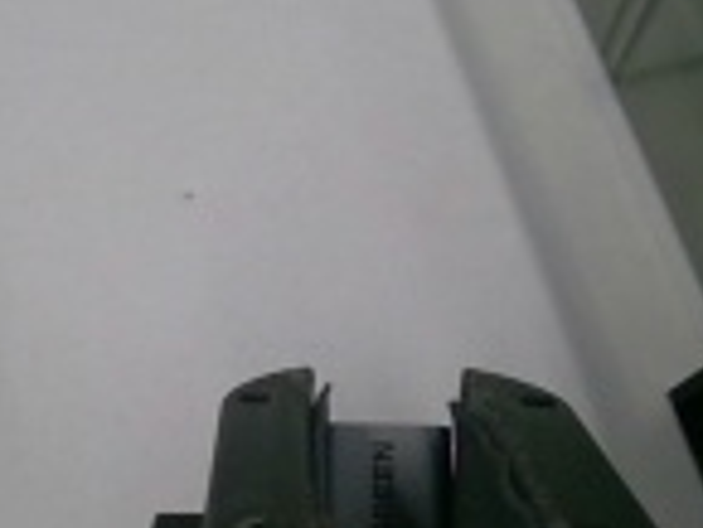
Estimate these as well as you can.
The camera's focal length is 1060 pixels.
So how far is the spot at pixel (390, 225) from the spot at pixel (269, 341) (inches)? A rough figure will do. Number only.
1
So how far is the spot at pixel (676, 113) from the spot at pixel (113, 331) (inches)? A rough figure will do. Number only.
3
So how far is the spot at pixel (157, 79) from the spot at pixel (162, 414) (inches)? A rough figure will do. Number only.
2
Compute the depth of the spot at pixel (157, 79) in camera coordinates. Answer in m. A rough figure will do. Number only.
0.15
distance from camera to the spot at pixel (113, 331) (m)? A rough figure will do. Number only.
0.14
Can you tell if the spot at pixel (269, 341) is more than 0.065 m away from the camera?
Yep
